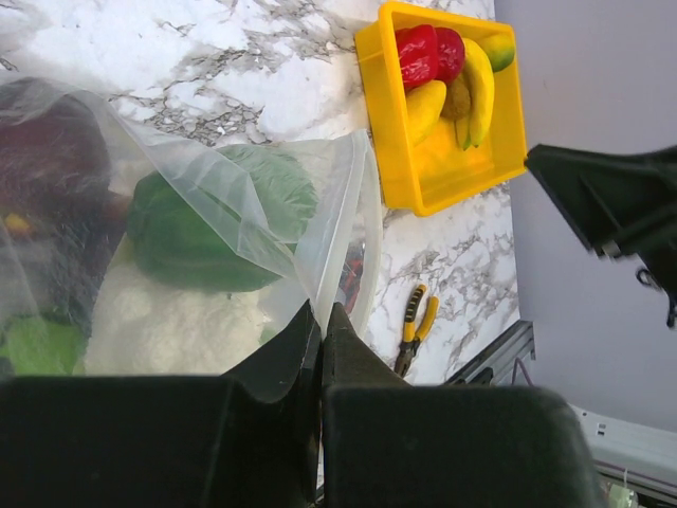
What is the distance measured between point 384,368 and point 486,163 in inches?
29.19

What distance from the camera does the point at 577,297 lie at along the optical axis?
2.754 feet

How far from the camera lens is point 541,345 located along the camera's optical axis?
916 mm

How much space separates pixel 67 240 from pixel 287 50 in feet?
0.934

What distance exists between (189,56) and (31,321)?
243mm

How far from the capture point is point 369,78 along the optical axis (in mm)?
501

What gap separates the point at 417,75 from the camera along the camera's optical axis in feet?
1.651

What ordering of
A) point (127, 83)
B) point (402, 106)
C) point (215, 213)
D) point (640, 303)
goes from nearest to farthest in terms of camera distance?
1. point (215, 213)
2. point (127, 83)
3. point (402, 106)
4. point (640, 303)

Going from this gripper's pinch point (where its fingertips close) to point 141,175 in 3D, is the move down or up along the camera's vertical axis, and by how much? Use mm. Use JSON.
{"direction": "up", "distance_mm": 83}

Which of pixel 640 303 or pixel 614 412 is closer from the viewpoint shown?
pixel 640 303

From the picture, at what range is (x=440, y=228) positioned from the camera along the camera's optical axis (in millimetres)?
653

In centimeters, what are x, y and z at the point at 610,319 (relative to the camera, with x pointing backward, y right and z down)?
(-80.8, 53.1, 11.8)

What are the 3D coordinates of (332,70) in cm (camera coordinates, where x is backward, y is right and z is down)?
(-47.7, -1.0, -21.8)

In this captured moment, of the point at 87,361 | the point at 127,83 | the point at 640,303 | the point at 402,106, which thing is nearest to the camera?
the point at 87,361

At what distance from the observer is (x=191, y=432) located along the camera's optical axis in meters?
0.032

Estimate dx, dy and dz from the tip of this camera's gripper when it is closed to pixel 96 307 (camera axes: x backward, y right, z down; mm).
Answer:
(-143, -168, 16)

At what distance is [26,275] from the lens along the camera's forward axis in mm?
268

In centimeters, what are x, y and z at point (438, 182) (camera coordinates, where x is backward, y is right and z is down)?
(-63.4, 14.9, -11.7)

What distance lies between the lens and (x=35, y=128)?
27.4 cm

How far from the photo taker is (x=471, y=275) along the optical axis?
73.0 centimetres

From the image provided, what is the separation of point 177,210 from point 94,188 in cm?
7.9

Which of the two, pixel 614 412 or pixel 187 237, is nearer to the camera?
pixel 187 237

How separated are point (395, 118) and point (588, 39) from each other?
494 millimetres

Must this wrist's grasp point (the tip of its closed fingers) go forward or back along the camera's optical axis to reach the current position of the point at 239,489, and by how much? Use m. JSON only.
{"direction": "back", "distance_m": 0.104}

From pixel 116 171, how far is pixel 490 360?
0.708 meters

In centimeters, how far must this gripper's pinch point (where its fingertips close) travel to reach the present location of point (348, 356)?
5.8

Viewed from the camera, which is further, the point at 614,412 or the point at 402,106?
the point at 614,412
